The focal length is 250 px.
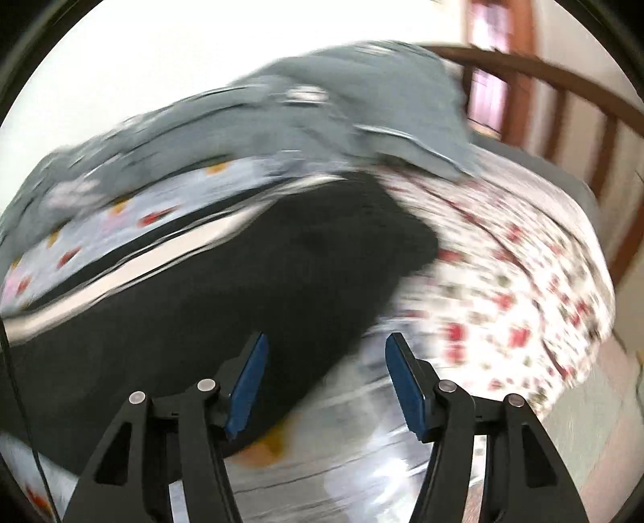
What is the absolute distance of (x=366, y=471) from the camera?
121 millimetres

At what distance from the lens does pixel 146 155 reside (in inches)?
13.84

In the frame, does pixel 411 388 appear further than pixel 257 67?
No

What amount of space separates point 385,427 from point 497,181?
428mm

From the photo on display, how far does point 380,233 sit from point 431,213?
0.480 ft

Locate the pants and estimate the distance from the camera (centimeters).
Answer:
[226, 290], 19.0 centimeters

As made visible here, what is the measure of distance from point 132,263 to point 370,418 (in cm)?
30.1

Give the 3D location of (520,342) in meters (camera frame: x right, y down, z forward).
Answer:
(0.187, 0.067, 0.179)

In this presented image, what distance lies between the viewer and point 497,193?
1.057ft

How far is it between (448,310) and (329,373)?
0.359ft

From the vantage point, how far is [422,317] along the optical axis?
18.2 centimetres

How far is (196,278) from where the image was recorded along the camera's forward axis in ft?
0.670

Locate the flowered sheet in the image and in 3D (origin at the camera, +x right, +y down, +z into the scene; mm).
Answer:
(503, 282), at (180, 8, 206)

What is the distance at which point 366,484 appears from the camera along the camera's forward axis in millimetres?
116

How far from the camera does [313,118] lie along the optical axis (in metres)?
0.409

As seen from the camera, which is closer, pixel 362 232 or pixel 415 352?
pixel 415 352

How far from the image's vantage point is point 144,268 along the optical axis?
0.227 metres

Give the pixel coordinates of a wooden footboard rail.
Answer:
[551, 70]

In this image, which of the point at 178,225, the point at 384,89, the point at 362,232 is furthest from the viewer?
the point at 384,89

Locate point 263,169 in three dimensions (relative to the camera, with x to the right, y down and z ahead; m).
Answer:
(-0.117, -0.192, 0.419)
